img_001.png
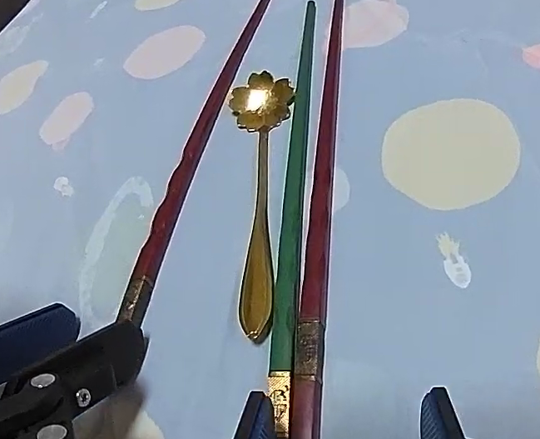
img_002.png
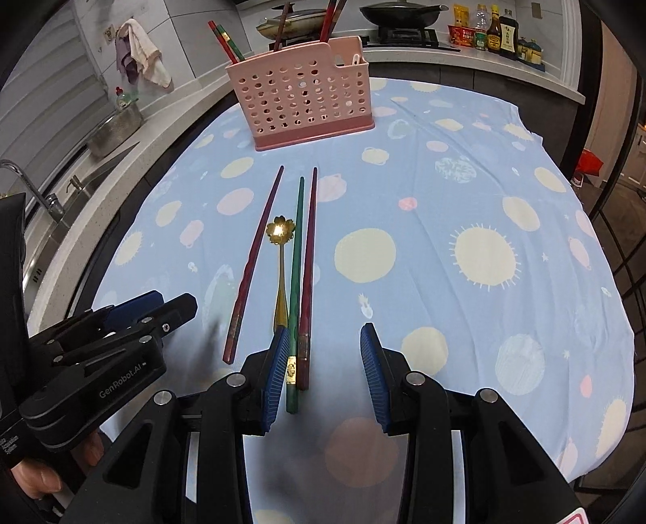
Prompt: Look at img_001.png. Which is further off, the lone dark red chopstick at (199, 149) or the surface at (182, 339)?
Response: It would be the lone dark red chopstick at (199, 149).

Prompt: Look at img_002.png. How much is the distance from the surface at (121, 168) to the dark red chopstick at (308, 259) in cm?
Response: The distance is about 47.1 centimetres.

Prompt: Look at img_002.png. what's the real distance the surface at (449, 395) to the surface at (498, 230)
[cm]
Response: Close to 18.8 centimetres.

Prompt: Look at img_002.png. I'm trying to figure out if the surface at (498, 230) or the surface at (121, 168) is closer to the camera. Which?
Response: It's the surface at (498, 230).

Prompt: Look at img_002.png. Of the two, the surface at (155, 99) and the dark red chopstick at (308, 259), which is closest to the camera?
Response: the dark red chopstick at (308, 259)

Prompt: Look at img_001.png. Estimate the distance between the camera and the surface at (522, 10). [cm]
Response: It's roughly 22.0 centimetres from the lens.

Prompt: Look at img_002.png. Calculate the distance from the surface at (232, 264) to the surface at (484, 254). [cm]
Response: I'd say 23.0 centimetres.

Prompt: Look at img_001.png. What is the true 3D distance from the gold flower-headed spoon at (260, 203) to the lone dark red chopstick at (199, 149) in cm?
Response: It comes to 4.5 centimetres.

